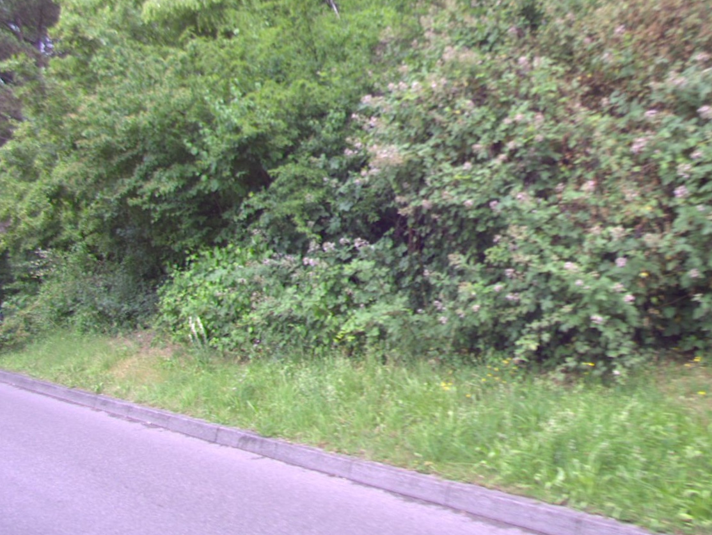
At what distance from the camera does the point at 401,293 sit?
736 cm

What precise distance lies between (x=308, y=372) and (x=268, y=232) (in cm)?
252

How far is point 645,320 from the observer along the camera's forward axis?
17.9ft

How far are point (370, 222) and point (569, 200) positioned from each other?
11.4 feet

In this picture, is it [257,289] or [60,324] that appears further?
[60,324]

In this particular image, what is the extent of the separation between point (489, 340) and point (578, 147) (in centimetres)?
209

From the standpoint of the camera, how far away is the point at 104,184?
39.0 ft

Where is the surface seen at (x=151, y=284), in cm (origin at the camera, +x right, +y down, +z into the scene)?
(-413, 34, 1381)

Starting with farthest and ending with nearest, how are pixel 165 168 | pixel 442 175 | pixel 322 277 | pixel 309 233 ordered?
1. pixel 165 168
2. pixel 309 233
3. pixel 322 277
4. pixel 442 175

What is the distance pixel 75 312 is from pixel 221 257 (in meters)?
6.09

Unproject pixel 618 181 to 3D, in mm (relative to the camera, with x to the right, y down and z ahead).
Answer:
(2269, -730, 5284)

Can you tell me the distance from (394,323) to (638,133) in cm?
283

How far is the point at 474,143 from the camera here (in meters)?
6.54

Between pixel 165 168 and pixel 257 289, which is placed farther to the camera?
pixel 165 168

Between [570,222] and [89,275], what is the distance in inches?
460

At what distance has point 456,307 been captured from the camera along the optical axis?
7.29 metres

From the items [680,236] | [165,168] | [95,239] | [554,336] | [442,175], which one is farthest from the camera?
[95,239]

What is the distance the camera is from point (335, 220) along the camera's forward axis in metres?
8.45

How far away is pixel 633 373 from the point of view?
524cm

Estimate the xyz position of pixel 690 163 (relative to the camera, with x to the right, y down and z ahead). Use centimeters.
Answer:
(282, -86, 508)

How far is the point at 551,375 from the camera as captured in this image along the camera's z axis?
577 centimetres

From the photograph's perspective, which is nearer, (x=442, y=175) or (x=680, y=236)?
(x=680, y=236)

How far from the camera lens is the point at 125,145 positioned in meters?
10.9
